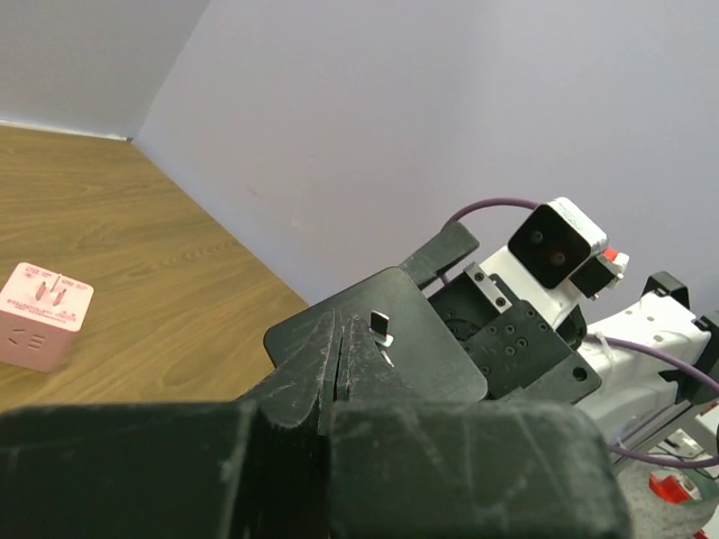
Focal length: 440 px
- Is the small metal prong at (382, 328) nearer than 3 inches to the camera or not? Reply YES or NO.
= NO
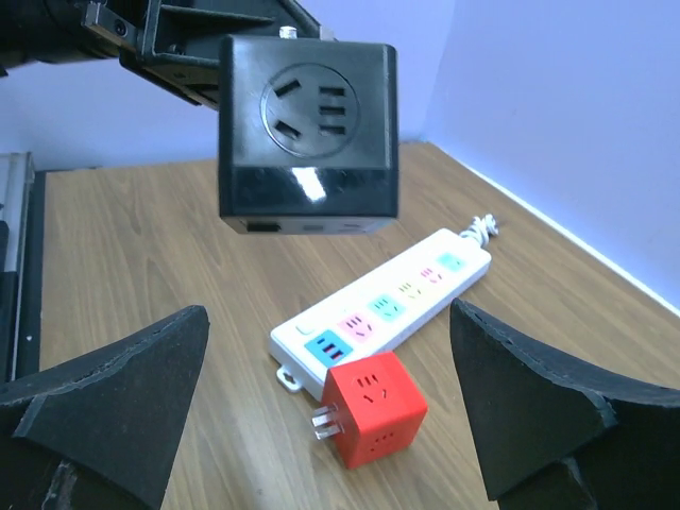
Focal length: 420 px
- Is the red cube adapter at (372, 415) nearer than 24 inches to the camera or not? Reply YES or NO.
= YES
